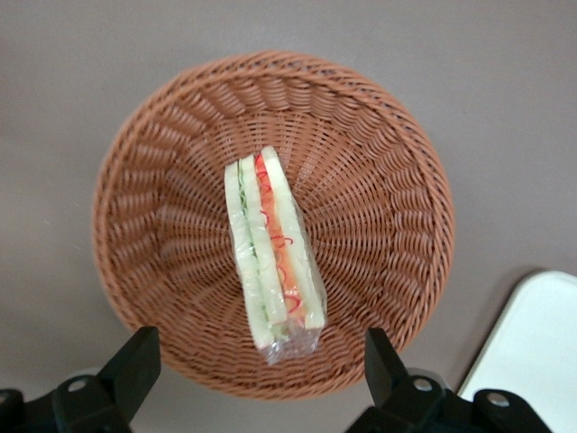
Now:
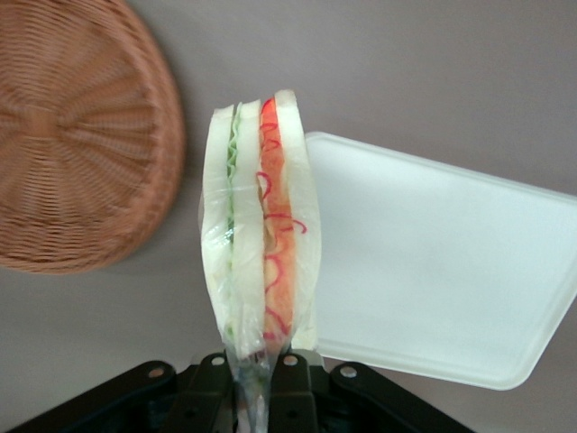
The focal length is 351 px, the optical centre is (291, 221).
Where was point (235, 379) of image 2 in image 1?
on the gripper
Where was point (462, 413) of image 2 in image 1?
out of view
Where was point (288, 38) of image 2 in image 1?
[543, 174]
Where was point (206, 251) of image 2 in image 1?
moved
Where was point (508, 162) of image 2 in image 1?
out of view
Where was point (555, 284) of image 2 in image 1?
out of view
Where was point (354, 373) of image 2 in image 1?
on the gripper
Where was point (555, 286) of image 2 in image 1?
out of view
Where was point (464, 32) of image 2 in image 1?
out of view
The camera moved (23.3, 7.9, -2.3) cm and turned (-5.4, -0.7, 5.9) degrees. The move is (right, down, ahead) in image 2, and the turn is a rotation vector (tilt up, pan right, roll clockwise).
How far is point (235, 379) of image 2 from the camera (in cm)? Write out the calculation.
In image 1: it moves with the camera, so can't triangulate
Estimated depth: about 11.5 cm
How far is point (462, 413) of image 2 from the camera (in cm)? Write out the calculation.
In image 1: out of view, so can't triangulate
Estimated depth: about 48.5 cm
